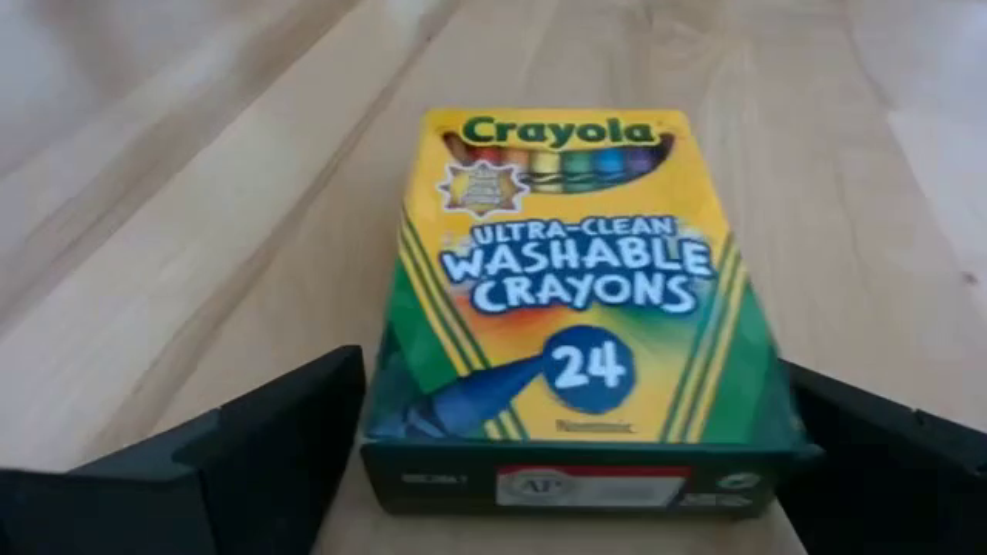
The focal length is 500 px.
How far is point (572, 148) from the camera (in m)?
0.120
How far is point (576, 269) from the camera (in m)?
0.096
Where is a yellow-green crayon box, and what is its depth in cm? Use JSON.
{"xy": [580, 387], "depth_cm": 8.1}
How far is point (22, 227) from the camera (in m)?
0.137
